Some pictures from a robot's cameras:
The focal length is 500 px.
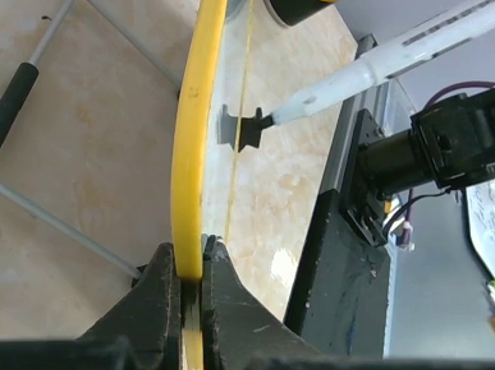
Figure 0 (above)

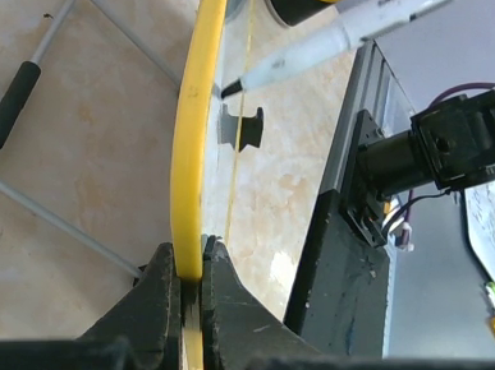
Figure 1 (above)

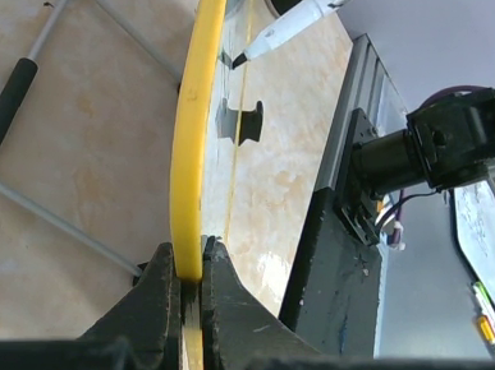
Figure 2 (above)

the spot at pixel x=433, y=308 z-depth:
67.5 centimetres
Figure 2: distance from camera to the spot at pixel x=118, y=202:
27.2 centimetres
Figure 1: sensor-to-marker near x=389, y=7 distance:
13.3 centimetres
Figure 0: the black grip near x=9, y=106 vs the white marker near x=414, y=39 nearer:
the white marker
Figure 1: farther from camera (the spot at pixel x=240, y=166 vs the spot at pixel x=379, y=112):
the spot at pixel x=379, y=112
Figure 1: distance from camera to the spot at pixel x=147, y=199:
29.8 centimetres
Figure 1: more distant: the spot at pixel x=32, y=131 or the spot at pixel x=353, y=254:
the spot at pixel x=353, y=254
